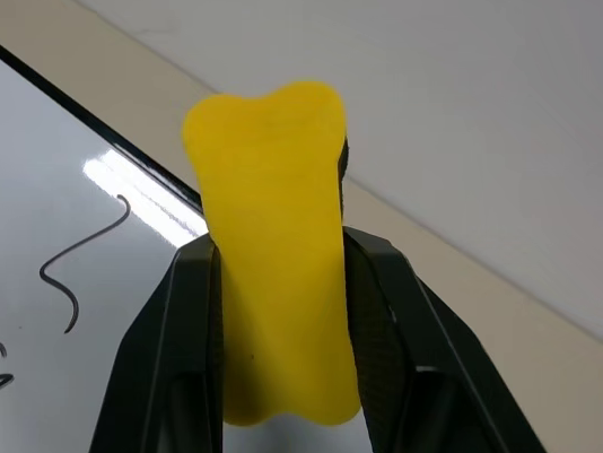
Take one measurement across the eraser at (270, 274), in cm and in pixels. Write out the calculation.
Physical size ≈ 6.6 cm
Edge pixels: (263, 97), (277, 413)
Apparent size = √((277 - 263)² + (413 - 97)²) = 316 px
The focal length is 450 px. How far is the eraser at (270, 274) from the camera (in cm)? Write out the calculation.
Distance from the camera = focal length × physical size / apparent size = 450 × 6.6 / 316 = 9.4 cm
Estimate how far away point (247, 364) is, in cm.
8.8
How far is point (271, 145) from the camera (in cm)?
9.0
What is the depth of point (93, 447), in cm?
5.6
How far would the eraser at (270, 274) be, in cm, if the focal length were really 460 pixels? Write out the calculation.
Distance from the camera = focal length × physical size / apparent size = 460 × 6.6 / 316 = 9.6 cm
